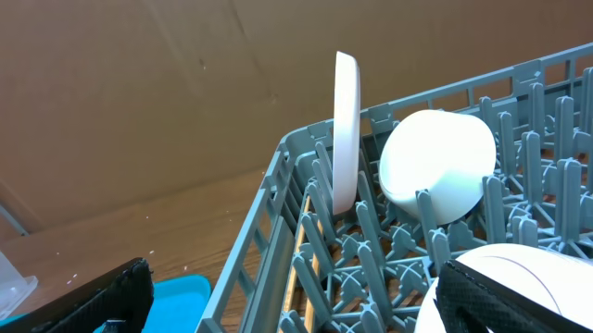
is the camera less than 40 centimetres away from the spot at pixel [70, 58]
no

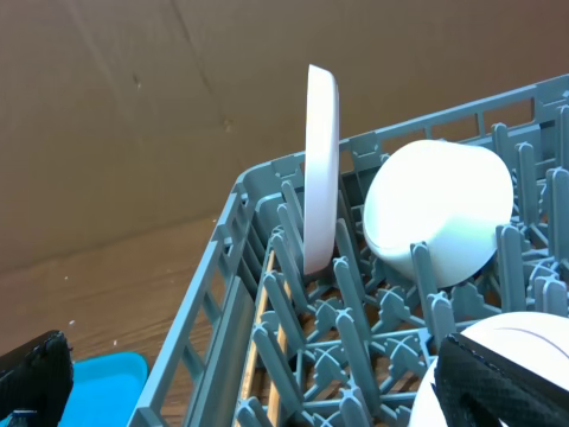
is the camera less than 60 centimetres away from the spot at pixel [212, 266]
yes

